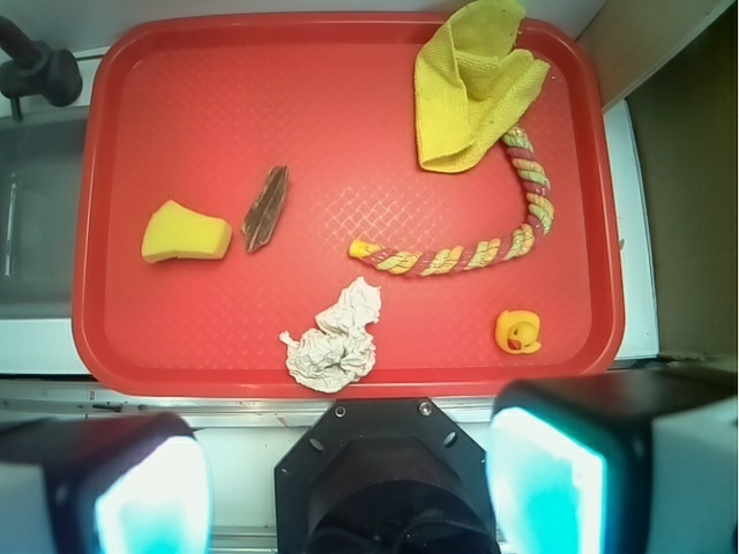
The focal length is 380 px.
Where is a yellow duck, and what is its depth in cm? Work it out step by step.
Location: (516, 328)
Edge pixels: (495, 332), (538, 332)
Apparent size = 538 - 495 = 43 px
Real size: about 2.9 cm
Distance = focal length * real size / apparent size = 380 * 2.9 / 43 = 25.6 cm
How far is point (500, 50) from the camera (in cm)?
30.6
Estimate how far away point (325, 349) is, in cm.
27.0
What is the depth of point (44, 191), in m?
0.304
